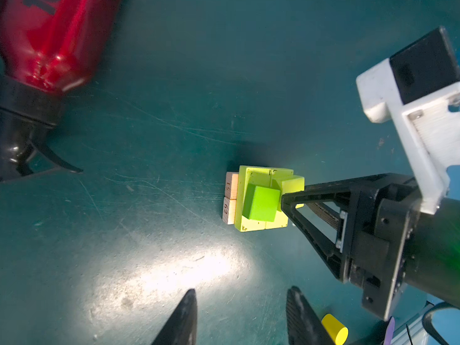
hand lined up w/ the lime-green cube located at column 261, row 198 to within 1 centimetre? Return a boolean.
false
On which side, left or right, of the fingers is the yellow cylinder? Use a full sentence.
With the gripper as reference, the yellow cylinder sits to the right.
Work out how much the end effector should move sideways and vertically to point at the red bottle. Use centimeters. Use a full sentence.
Pointing the fingers straight at the red bottle calls for a shift of 9.7 centimetres left and 11.1 centimetres up.
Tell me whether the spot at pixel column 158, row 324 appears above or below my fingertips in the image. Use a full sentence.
In the image, the spot at pixel column 158, row 324 is below the fingertips.
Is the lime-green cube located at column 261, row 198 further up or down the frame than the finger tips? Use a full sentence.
In the frame, the lime-green cube located at column 261, row 198 appears further up.
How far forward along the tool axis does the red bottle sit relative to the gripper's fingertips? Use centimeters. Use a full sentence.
Along the gripper's pointing direction, the red bottle lies ahead of the fingertips by 7.4 centimetres.
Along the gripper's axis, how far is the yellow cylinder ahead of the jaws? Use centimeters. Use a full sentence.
Moving straight along its axis, the tool tip reaches the level of the yellow cylinder after 13.0 centimetres.
